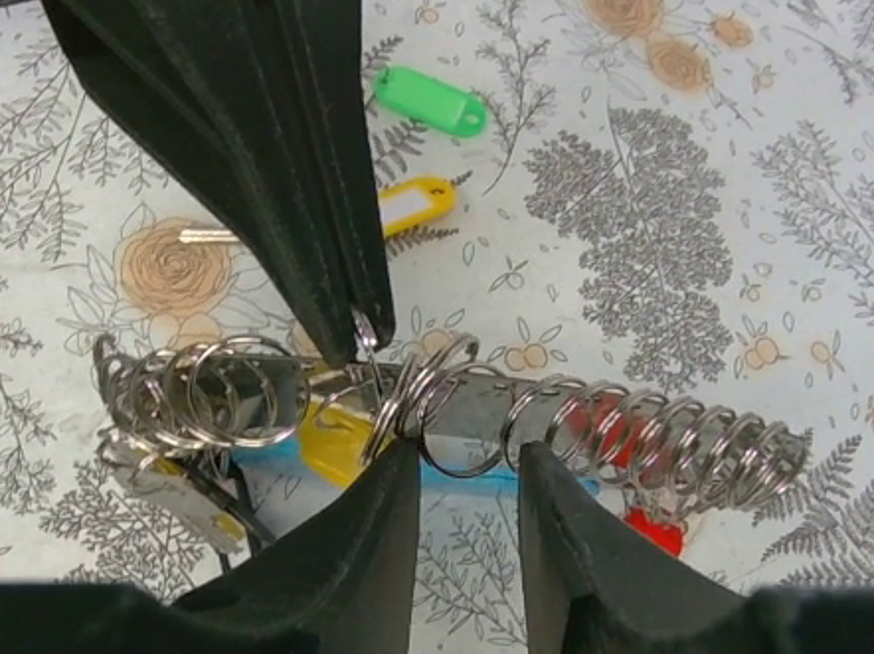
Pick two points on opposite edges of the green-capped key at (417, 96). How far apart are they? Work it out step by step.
True size ≈ 4.7 cm
Edge pixels: (376, 78), (483, 124)
Size in pixels = √((483 − 376)² + (124 − 78)²) = 116 px
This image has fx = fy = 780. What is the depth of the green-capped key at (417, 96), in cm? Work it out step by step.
Distance from the camera = focal length × true size ÷ size in pixels = 780 × 4.7 ÷ 116 = 31.6 cm
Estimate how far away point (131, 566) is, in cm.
23.8
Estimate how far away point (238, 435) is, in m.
0.163
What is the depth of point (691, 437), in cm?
17.5
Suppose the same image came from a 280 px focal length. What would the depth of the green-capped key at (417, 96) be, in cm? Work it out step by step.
Distance from the camera = focal length × true size ÷ size in pixels = 280 × 4.7 ÷ 116 = 11.3 cm
